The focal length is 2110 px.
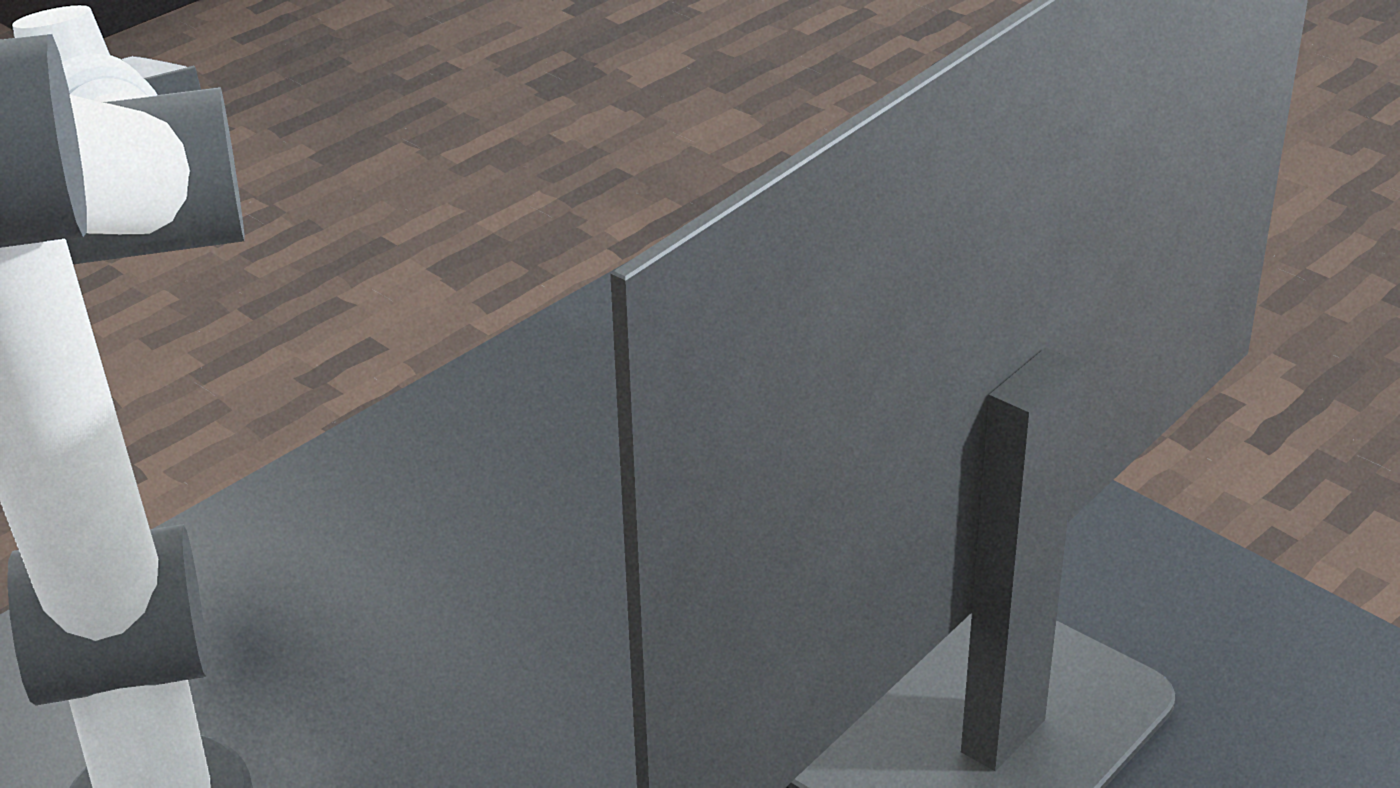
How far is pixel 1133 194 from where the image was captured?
116.6 cm

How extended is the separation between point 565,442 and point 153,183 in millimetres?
558

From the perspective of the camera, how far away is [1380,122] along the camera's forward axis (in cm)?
312.0

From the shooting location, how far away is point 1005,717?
1242 mm

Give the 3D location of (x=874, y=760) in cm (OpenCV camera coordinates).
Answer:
(10.5, 22.1, 127.2)

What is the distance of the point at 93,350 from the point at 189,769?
1.071 feet

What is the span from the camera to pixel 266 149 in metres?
3.114

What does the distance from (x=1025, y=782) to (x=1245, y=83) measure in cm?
43.2

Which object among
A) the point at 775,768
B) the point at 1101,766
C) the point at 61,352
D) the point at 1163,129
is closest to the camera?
the point at 61,352

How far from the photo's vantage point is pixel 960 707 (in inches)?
51.42

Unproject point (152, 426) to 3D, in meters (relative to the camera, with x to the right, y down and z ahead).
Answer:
(-0.669, 0.040, 2.576)

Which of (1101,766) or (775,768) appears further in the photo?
(1101,766)

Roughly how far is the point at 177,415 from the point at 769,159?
955 millimetres

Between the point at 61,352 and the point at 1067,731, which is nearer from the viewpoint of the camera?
the point at 61,352

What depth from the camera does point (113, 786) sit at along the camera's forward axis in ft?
3.864

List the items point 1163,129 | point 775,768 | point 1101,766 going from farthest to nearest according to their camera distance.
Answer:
point 1101,766 > point 1163,129 > point 775,768

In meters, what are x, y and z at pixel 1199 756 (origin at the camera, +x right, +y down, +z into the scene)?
(0.304, 0.221, 1.283)

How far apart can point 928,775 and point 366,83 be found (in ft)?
7.324

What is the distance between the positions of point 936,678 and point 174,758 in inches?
18.41

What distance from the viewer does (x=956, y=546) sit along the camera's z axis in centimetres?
116.0

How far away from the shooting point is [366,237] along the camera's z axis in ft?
9.561

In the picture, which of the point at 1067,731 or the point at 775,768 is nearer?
the point at 775,768

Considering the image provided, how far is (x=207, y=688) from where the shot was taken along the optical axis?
1.346 metres
